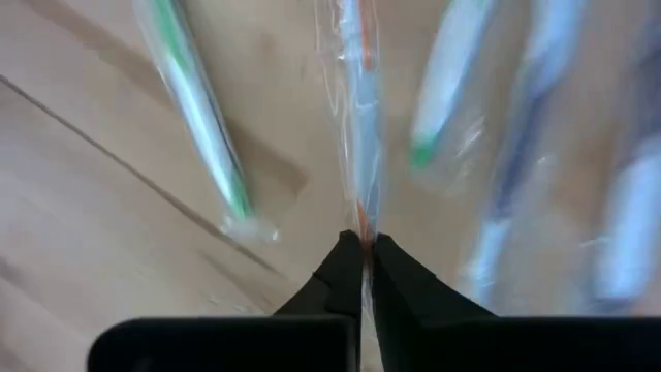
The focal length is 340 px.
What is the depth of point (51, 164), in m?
0.156
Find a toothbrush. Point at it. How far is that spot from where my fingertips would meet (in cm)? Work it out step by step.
Where the fingertips would meet: pixel (364, 247), depth ≈ 11.0 cm
Toothbrush: pixel (446, 52), depth ≈ 12.7 cm
Ahead = object depth - fingertip depth = 12.7 - 11.0 = 1.7 cm
Right of the fingertips ≈ 3.3 cm
Down from the fingertips ≈ -7.1 cm
Distance = √(ahead² + right² + down²) = √(1.7² + 3.3² + (-7.1)²) = 8.0 cm
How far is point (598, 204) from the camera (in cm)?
12.7
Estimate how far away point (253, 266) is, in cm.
14.9
